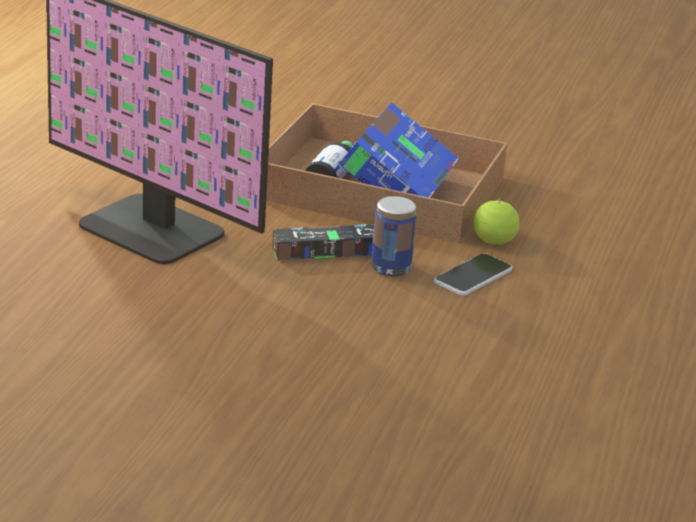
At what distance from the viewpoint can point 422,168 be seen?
3.153 m

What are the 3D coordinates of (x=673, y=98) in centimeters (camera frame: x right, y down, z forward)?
(70.8, -35.3, 373.0)

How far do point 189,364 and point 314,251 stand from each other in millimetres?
414

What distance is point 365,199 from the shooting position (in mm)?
3092

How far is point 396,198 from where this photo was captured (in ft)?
9.608

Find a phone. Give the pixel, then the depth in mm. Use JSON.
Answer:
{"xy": [472, 274], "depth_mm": 2951}

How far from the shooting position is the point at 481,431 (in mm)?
2542

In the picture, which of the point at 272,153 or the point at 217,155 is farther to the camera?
the point at 272,153

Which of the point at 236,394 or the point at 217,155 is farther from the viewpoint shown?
the point at 217,155

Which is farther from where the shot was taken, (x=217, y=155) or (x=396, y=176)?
(x=396, y=176)

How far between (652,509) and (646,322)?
0.528m

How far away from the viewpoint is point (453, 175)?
330.8 centimetres

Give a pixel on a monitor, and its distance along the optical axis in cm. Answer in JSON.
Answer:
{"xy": [160, 123], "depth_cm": 291.7}

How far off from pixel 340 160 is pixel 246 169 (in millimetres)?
410

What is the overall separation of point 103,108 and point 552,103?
1.095 m

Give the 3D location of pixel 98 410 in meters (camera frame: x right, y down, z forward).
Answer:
(-0.367, 0.220, 2.525)

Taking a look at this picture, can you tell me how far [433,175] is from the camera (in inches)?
124.41

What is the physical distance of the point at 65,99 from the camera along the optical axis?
3.046 m

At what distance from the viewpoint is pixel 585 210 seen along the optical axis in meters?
3.216
